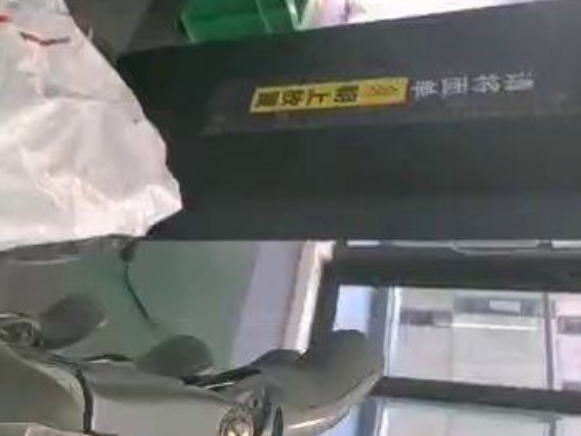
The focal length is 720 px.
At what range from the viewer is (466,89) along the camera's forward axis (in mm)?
403

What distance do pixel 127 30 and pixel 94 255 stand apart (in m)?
0.175

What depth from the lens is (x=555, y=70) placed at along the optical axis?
0.395 m

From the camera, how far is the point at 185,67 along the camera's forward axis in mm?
483

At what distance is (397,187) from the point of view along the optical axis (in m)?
0.377

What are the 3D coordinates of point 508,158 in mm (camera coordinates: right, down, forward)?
(105, -30, 369)

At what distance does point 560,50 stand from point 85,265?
0.338m

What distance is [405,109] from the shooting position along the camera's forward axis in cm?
40.6

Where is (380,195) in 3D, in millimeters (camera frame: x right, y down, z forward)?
(44, -12, 377)

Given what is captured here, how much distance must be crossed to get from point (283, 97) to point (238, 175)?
0.061 m

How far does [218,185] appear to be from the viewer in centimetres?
41.0

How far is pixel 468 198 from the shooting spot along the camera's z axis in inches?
14.36

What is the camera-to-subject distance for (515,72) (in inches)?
15.78

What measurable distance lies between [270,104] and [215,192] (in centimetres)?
6.9

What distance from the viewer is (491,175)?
1.203 feet

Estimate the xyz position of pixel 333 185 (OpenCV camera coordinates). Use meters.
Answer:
(0.021, -0.018, 0.388)
